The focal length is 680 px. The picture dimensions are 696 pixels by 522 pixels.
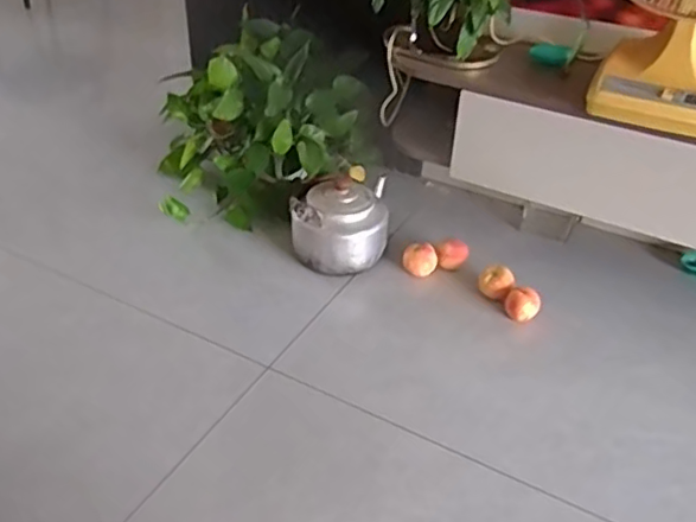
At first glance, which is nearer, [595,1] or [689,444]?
[689,444]

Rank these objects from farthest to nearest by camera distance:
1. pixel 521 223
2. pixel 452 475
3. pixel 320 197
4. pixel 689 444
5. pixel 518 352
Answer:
pixel 521 223 > pixel 320 197 > pixel 518 352 > pixel 689 444 > pixel 452 475

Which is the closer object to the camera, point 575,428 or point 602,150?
point 575,428

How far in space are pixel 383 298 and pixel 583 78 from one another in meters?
0.557

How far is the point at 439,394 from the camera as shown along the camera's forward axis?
119.7 centimetres

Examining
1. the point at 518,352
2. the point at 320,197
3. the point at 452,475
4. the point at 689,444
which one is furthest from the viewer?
the point at 320,197

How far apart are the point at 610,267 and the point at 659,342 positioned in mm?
242

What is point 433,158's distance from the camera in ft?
4.745

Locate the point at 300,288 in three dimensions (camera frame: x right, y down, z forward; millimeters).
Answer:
(-95, 57, 1364)

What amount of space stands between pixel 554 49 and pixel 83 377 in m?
1.039

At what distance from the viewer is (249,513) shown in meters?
0.934

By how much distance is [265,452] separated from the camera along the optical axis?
99.3 centimetres

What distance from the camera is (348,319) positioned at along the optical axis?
1.310 meters

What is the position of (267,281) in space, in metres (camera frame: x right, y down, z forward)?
(-0.164, 0.043, 1.382)

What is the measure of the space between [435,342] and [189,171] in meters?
0.697

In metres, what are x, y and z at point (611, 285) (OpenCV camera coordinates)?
(0.542, 0.051, 1.417)

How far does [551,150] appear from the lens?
4.405 feet

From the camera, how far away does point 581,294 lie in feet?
4.535

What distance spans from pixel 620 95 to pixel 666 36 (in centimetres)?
16.9

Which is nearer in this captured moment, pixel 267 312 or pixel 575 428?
pixel 575 428

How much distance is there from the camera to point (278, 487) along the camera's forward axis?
3.172 ft

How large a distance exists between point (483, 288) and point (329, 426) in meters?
0.476

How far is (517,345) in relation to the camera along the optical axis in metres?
1.286
